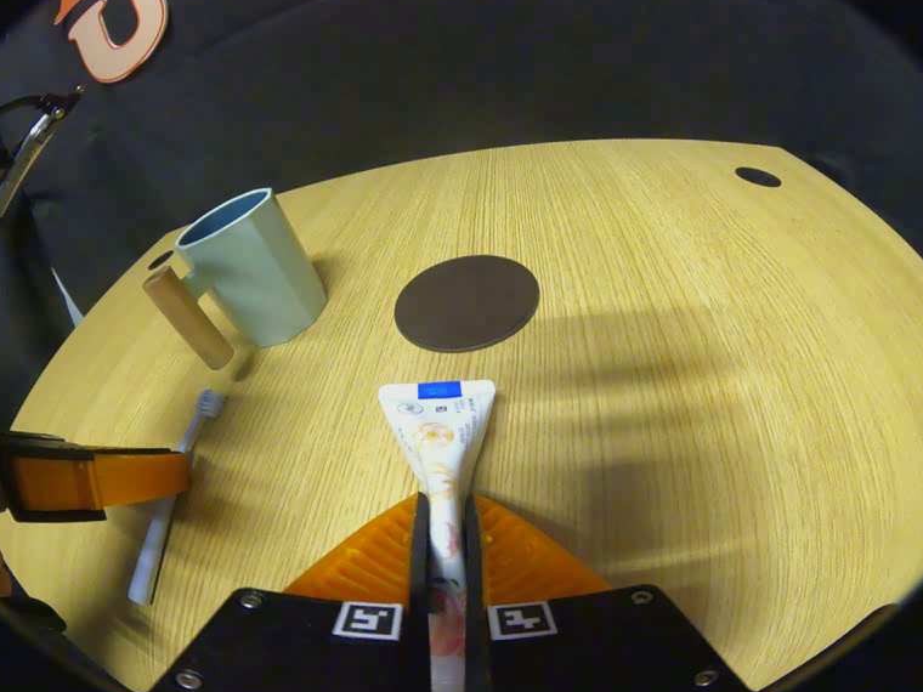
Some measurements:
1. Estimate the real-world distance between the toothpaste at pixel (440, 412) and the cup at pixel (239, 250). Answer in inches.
~5.8 inches
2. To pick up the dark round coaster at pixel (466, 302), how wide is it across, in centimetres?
~8.5 centimetres
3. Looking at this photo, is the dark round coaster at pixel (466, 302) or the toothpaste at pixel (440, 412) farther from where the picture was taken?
the dark round coaster
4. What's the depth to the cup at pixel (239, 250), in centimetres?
~18.9 centimetres
